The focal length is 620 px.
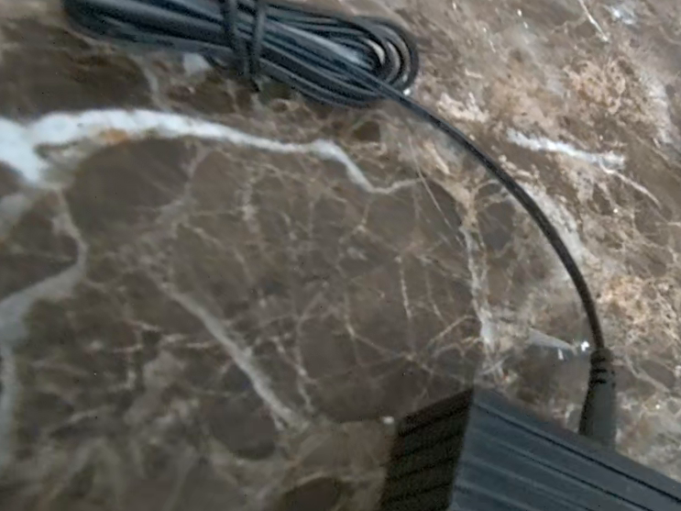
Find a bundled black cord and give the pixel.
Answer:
(247,17)

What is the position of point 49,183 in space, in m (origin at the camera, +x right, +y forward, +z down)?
(-0.044, 0.119, -0.010)

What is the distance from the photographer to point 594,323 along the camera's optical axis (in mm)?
150

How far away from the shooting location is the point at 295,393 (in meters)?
0.12

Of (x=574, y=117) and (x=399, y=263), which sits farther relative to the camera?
(x=574, y=117)

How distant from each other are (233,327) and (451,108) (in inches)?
3.13

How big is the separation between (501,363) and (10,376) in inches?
3.42

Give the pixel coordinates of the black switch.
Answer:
(572, 493)

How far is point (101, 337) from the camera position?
4.41 inches

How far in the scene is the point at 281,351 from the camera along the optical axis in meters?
0.12

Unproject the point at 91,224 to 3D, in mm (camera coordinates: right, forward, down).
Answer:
(-38, 119, -4)

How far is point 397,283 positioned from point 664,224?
102mm

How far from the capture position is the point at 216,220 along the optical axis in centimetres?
12.7

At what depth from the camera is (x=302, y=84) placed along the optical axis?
13.7 centimetres

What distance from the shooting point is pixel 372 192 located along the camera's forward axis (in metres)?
0.14

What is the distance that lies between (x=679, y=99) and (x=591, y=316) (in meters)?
0.11

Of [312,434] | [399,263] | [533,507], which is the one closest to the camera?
[533,507]

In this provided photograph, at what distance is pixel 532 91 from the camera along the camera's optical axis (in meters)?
0.18
